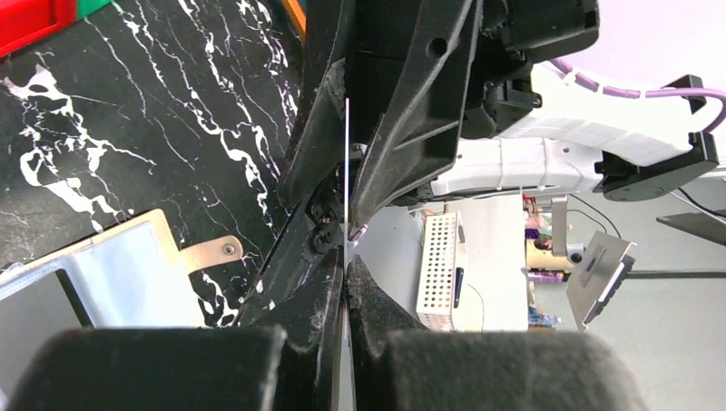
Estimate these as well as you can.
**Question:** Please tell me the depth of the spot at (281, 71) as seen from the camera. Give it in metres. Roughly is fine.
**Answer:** About 0.48 metres.

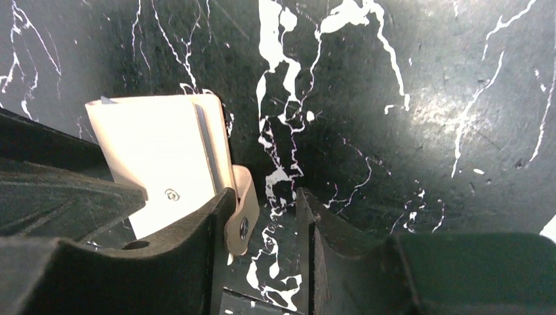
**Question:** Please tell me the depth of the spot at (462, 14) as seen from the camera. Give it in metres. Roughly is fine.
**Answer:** About 0.10 metres.

